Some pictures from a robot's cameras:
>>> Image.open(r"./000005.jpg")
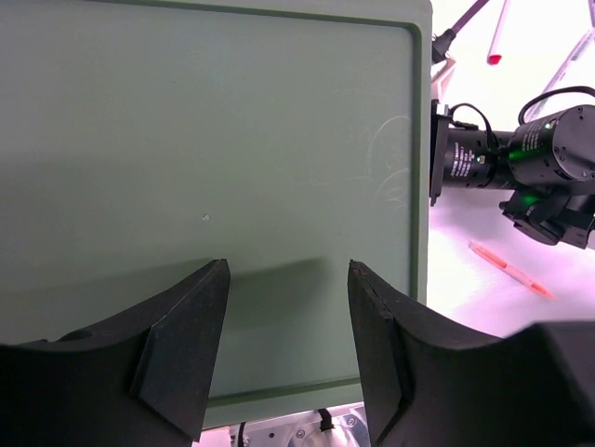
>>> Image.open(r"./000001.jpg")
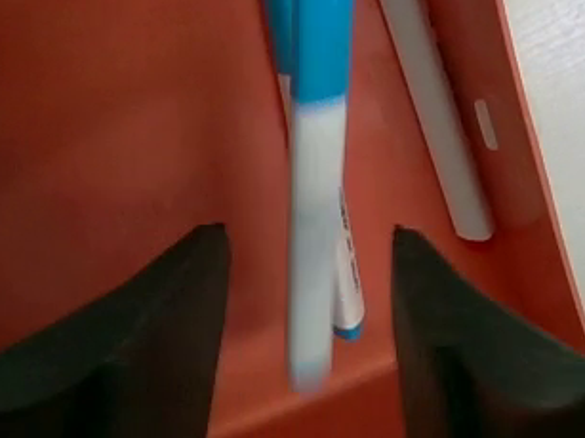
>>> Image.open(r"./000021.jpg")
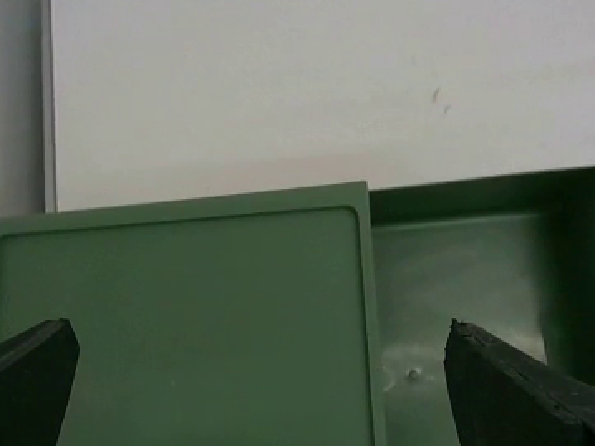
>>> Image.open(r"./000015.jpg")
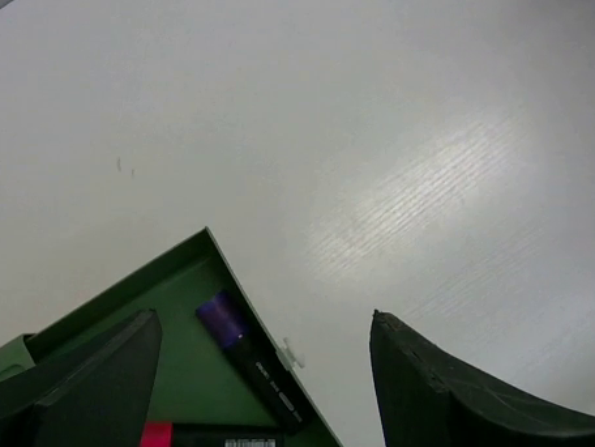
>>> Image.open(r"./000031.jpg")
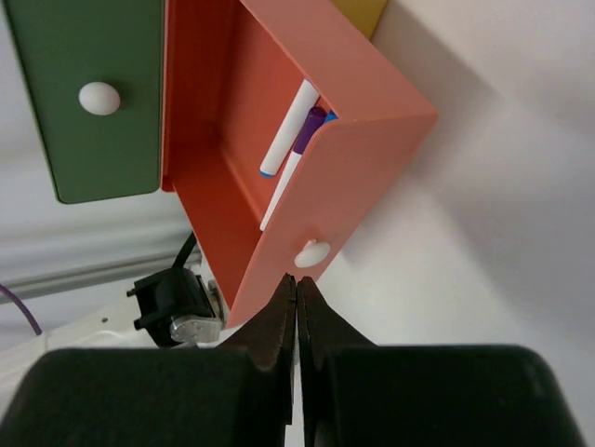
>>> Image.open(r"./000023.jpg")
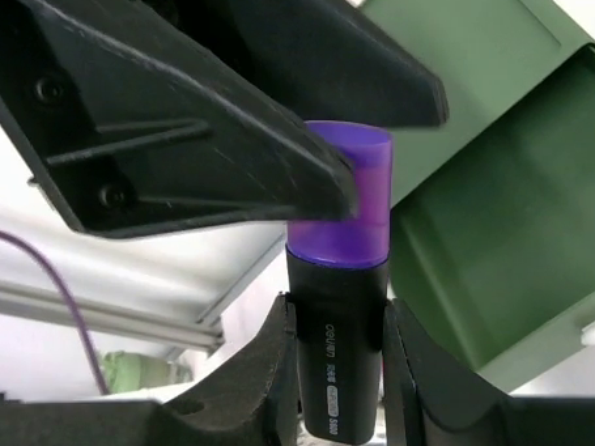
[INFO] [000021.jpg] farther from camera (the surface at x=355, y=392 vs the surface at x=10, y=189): the surface at x=10, y=189
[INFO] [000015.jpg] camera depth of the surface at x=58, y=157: 0.516 metres
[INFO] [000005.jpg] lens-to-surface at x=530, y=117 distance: 0.431 metres
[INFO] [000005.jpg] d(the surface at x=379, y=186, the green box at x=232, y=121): 0.070 metres
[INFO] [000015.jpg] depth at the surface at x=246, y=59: 0.535 metres
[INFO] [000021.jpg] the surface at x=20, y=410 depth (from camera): 0.118 metres
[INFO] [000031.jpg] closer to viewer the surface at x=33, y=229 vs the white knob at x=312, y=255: the white knob at x=312, y=255
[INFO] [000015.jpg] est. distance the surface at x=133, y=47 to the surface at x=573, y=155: 0.459 metres
